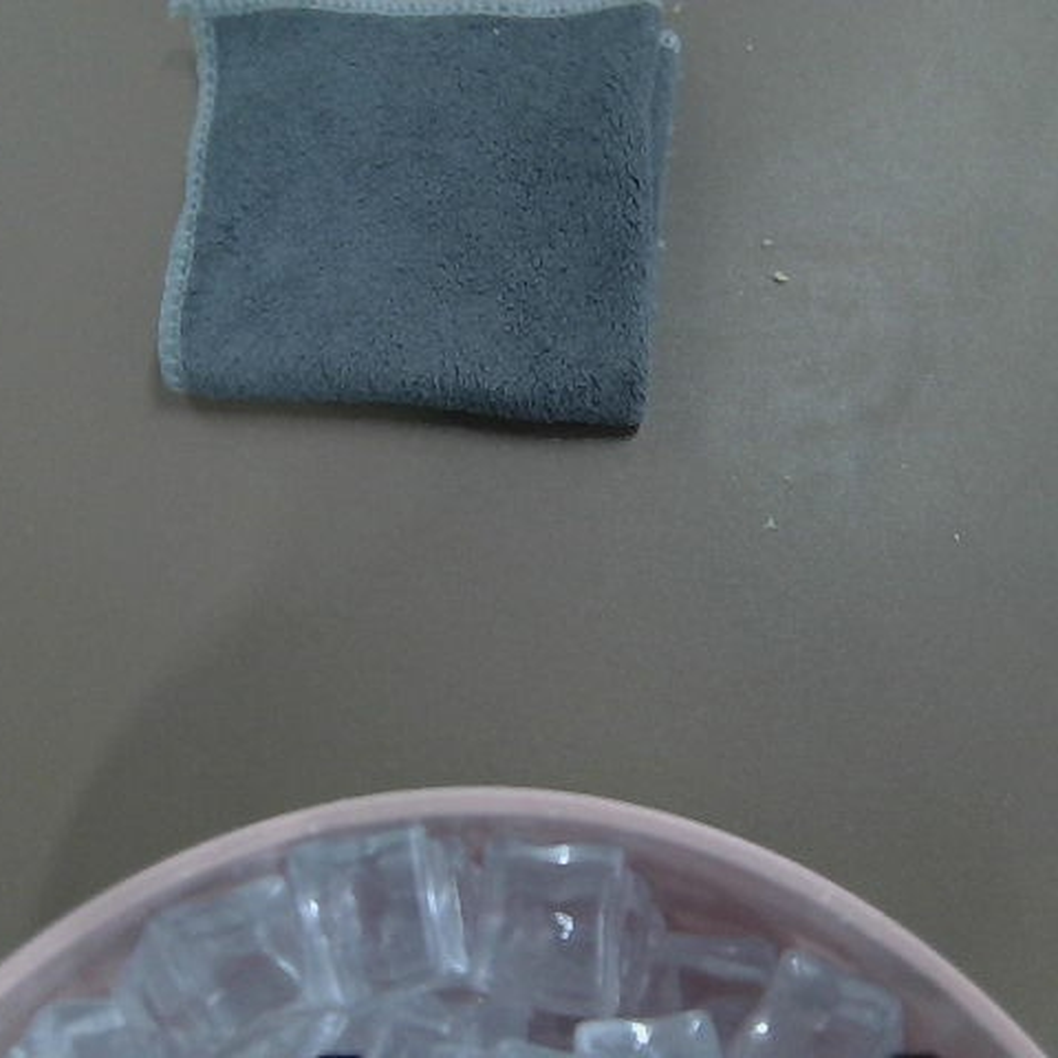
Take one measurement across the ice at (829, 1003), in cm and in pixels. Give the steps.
True span ≈ 2.4 cm
Endpoints: (763, 1003), (900, 1003)
Span in the image = 900 − 763 = 137 px
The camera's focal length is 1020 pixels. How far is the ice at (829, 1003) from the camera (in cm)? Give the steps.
Depth = focal length × true span ÷ span in the image = 1020 × 2.4 ÷ 137 = 17.9 cm
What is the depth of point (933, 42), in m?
0.293
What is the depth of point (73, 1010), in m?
0.165
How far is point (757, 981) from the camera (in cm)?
17.7
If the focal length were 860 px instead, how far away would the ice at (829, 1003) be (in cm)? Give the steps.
Depth = focal length × true span ÷ span in the image = 860 × 2.4 ÷ 137 = 15.1 cm
